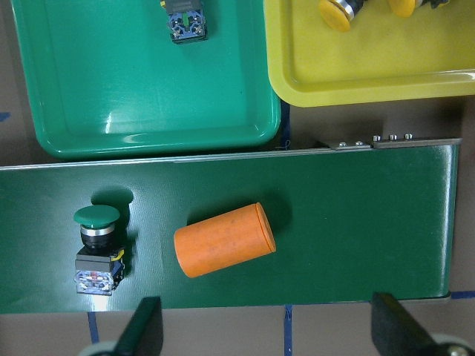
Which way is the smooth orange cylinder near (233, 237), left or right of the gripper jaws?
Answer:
left
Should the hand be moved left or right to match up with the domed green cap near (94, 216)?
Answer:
left
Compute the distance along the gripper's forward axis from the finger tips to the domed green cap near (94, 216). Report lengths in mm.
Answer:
approx. 154mm
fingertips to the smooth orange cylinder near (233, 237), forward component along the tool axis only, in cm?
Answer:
approx. 13.1cm
